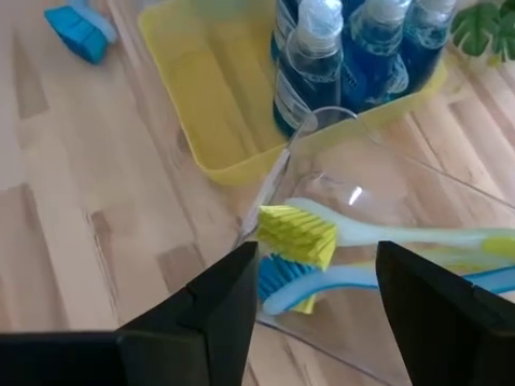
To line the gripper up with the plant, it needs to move twenty-one centimetres right.
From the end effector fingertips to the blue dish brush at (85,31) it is thirty-nine centimetres.
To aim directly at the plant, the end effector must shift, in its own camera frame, up.
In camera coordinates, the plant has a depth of thirty-six centimetres.
